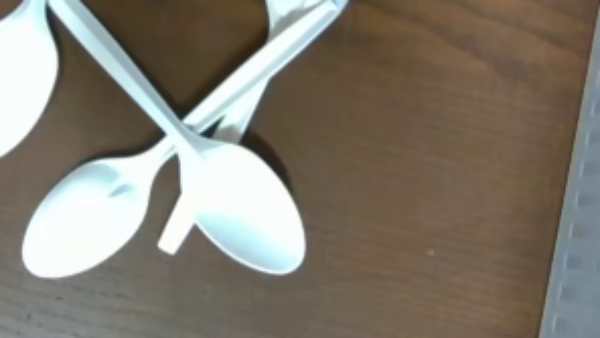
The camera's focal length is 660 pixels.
<question>Is the spot at pixel column 560, row 229 or the spot at pixel column 84, row 213 the nearer one?</question>
<answer>The spot at pixel column 84, row 213.</answer>
